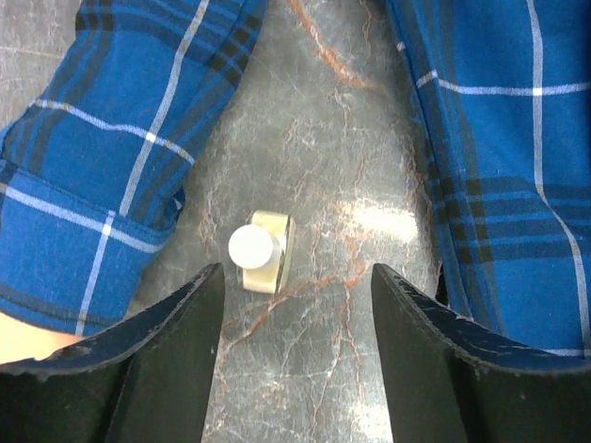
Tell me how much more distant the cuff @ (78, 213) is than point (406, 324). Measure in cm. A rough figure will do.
6 centimeters
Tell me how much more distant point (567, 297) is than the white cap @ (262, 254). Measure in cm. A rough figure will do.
4 centimeters
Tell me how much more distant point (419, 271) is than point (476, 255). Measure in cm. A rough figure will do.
3 centimeters
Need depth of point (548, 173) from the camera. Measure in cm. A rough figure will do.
19 centimeters
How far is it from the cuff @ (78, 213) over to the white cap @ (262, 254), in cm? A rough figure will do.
8 centimeters
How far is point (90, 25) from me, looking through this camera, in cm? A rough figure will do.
19 centimeters
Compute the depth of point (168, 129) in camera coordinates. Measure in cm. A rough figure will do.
17 centimeters
